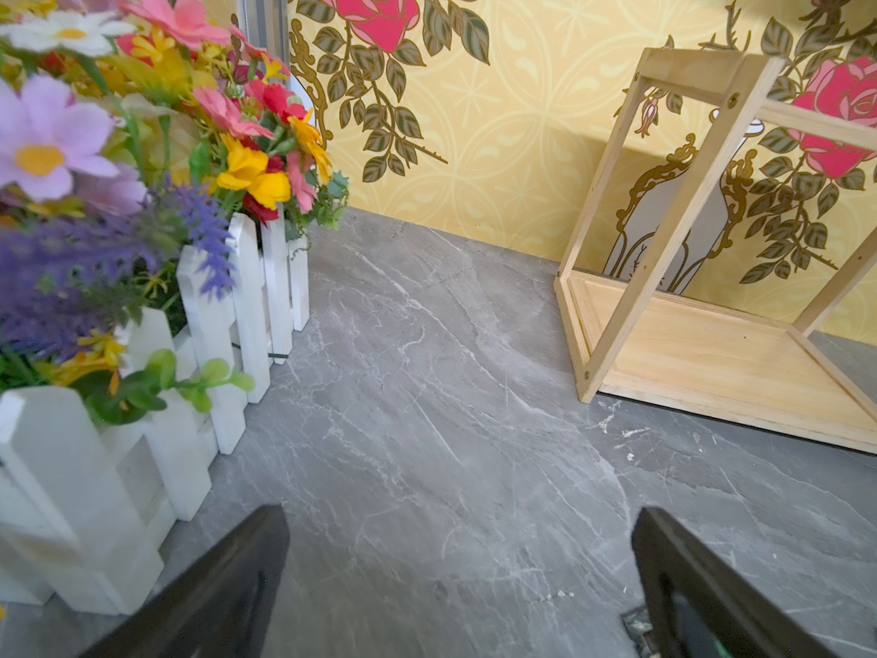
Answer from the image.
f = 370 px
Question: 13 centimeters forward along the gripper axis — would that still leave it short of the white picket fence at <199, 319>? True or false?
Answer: false

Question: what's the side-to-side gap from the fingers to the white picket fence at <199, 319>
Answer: left 104 millimeters

